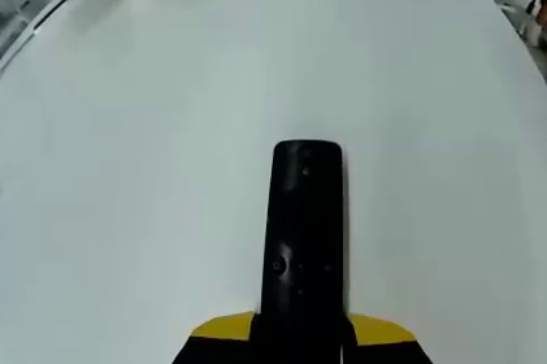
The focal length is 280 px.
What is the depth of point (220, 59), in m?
0.20
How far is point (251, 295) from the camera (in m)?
0.13
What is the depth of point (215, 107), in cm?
17.6
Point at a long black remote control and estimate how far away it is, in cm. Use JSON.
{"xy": [302, 291], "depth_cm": 10.6}
